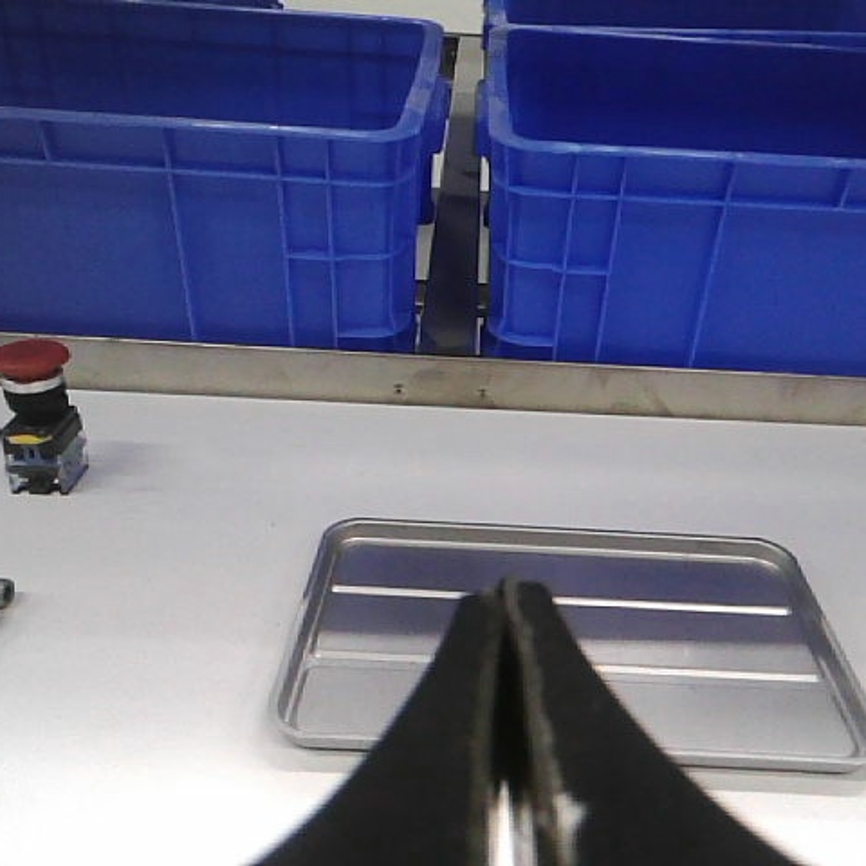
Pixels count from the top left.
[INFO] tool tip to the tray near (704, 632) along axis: 23.1 centimetres
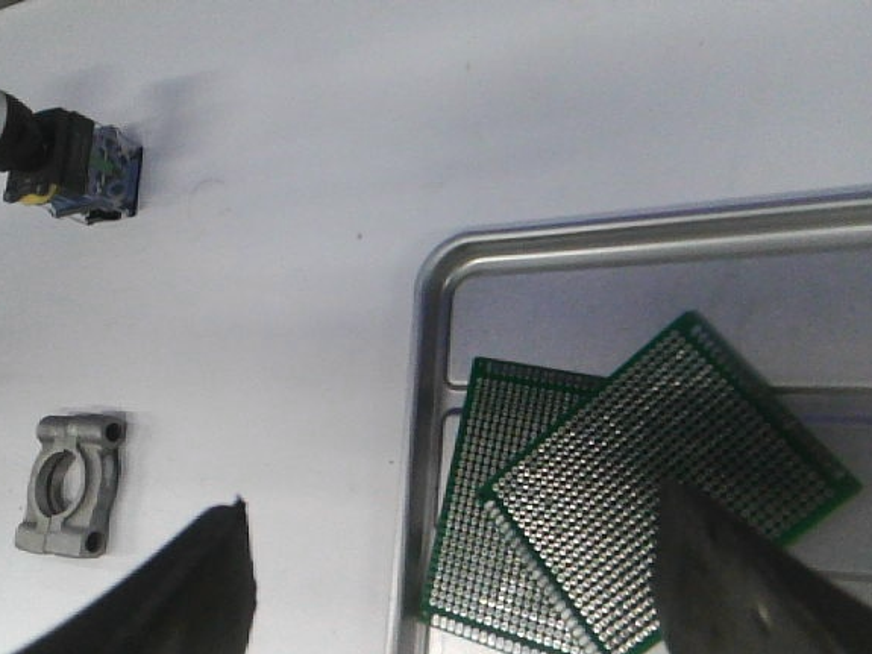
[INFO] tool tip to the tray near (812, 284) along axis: 7.5 centimetres
